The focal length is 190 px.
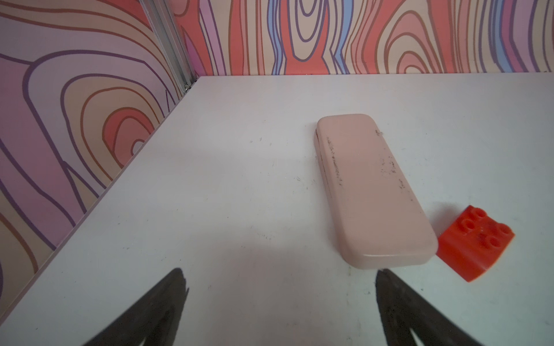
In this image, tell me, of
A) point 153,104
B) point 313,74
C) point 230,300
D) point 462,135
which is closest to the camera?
point 230,300

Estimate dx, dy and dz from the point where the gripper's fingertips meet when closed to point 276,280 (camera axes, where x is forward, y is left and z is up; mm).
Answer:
(62, 0, -33)

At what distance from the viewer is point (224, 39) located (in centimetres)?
38.9

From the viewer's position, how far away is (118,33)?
30.1cm

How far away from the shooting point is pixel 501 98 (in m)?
0.286

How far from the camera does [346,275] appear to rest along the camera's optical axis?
0.510ft

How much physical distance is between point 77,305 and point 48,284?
41mm

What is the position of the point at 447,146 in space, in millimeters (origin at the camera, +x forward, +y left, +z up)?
(235, -207, 27)

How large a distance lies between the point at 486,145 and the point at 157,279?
377 millimetres

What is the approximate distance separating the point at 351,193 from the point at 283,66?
1.098 feet

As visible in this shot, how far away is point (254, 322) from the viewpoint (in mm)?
142

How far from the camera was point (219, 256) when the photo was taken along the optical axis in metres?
0.174

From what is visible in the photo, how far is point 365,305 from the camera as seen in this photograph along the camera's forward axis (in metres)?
0.143

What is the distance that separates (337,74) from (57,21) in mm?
425

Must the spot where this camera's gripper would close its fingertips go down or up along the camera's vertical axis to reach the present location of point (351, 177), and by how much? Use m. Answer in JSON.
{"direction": "up", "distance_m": 0.045}

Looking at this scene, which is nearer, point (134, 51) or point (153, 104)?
point (134, 51)

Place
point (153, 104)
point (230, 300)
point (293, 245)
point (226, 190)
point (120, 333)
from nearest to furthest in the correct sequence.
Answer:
point (120, 333) → point (230, 300) → point (293, 245) → point (226, 190) → point (153, 104)

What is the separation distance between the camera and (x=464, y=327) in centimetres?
13.2

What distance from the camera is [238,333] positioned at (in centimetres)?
13.9

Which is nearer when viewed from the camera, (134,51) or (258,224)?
(258,224)

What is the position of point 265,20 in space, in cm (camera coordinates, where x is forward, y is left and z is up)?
(36.0, 2.1, 26.1)

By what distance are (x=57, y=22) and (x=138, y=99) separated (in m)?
0.119

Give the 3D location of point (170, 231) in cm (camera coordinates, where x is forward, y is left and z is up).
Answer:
(19.3, 10.6, -5.7)

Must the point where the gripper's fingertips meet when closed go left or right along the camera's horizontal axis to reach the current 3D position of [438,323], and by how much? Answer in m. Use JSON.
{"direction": "right", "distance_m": 0.052}

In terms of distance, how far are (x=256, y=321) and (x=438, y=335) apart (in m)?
0.119

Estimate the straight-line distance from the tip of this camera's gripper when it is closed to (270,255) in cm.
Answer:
7.7

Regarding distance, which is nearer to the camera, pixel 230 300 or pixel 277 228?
pixel 230 300
